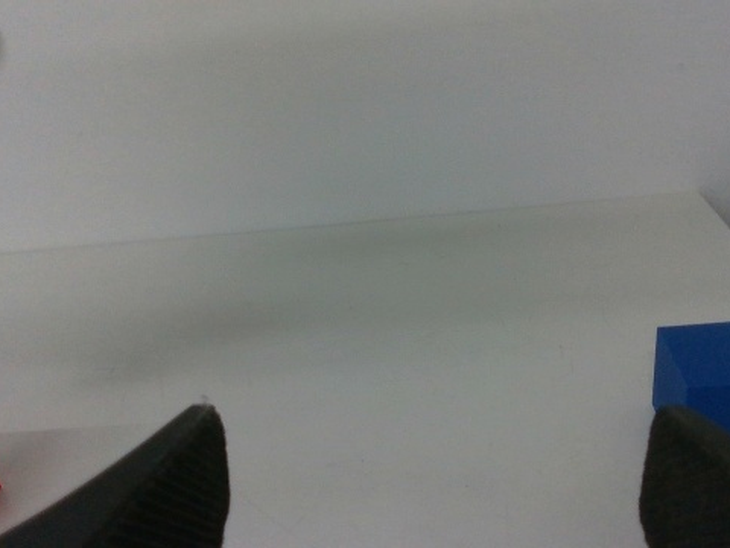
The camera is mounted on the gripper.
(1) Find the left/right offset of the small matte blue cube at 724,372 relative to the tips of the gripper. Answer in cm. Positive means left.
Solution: -14.0
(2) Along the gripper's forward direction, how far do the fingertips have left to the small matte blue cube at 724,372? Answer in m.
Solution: 0.179
